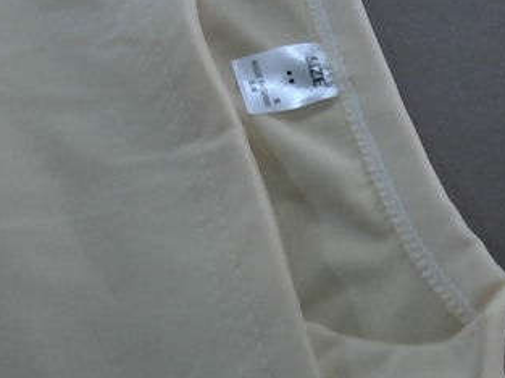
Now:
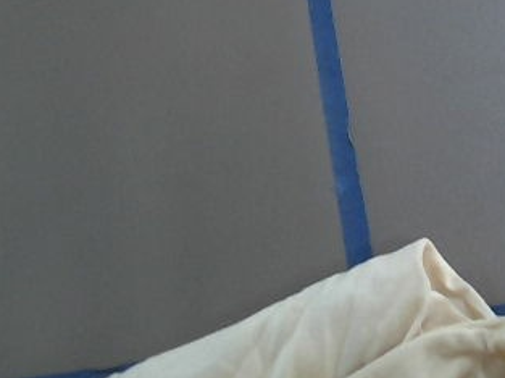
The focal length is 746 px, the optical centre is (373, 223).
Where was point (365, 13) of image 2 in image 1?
out of view
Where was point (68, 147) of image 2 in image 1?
out of view
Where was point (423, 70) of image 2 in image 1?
out of view
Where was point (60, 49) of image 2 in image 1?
out of view
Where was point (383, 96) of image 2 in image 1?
out of view
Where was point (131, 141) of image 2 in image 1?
out of view
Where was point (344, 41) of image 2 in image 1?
out of view
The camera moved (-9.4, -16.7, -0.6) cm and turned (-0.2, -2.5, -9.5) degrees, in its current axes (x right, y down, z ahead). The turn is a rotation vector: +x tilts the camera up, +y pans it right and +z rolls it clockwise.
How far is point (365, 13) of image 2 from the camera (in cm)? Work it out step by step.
Match in image 1: out of view, so can't triangulate
Depth ~ 32.1 cm
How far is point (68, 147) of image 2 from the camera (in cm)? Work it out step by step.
Match in image 1: out of view, so can't triangulate
Depth ~ 30.7 cm
